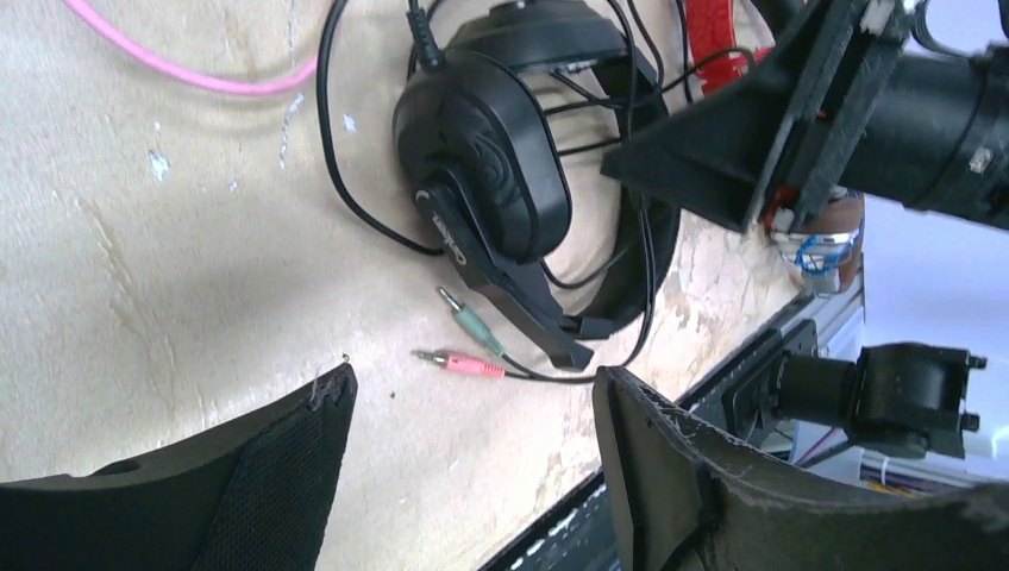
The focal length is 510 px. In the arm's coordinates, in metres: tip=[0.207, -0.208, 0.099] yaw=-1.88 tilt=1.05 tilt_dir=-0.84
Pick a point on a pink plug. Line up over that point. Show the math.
Pink plug: at (453, 362)
Where the gripper would land: (350, 350)
Gap right in the image ~ 0.052 m
Gap up in the image ~ -0.009 m
Image right, in the arm's axes = (cos(yaw), sin(yaw)) = (cos(-1.88), sin(-1.88)) = (-0.304, -0.953)
Image up, in the arm's axes = (-sin(yaw), cos(yaw)) = (0.953, -0.304)
Move = gap right * image right + gap up * image up = 0.052 * (-0.304, -0.953) + (-0.009) * (0.953, -0.304) = (-0.024, -0.047) m
Goal = tip + move = (0.207, -0.208) + (-0.024, -0.047) = (0.183, -0.255) m
Distance to move = sqrt((-0.024)**2 + (-0.047)**2) = 0.053 m
Lined up already (within 0.02 m)? 0.053 >= 0.02, so no
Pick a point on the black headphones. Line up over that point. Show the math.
Black headphones: at (471, 130)
Where the gripper would land: (350, 350)
Gap right in the image ~ 0.016 m
Gap up in the image ~ 0.082 m
Image right, in the arm's axes = (cos(yaw), sin(yaw)) = (cos(-1.88), sin(-1.88)) = (-0.304, -0.953)
Image up, in the arm's axes = (-sin(yaw), cos(yaw)) = (0.953, -0.304)
Move = gap right * image right + gap up * image up = 0.016 * (-0.304, -0.953) + 0.082 * (0.953, -0.304) = (0.073, -0.040) m
Goal = tip + move = (0.207, -0.208) + (0.073, -0.040) = (0.280, -0.248) m
Distance to move = sqrt(0.073**2 + (-0.040)**2) = 0.083 m
Lined up already (within 0.02 m)? 0.083 >= 0.02, so no
